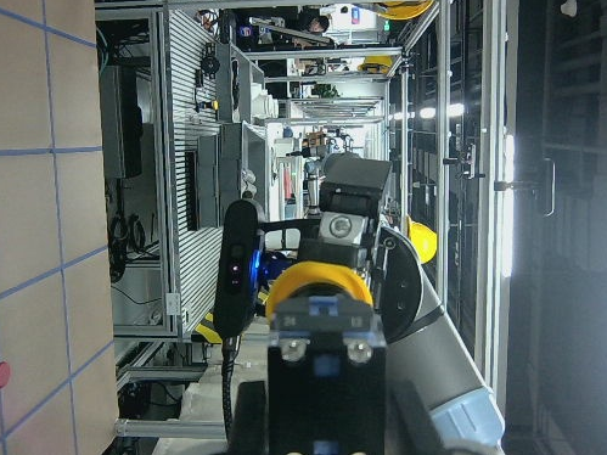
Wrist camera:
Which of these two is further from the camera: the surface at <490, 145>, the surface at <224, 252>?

surface at <490, 145>

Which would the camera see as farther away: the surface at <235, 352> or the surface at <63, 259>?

surface at <63, 259>

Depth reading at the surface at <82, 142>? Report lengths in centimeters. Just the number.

122.6

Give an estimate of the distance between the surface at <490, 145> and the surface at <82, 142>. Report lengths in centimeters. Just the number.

118.3

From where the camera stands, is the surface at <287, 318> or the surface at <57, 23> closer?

surface at <287, 318>

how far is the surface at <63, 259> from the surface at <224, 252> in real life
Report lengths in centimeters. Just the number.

91.1

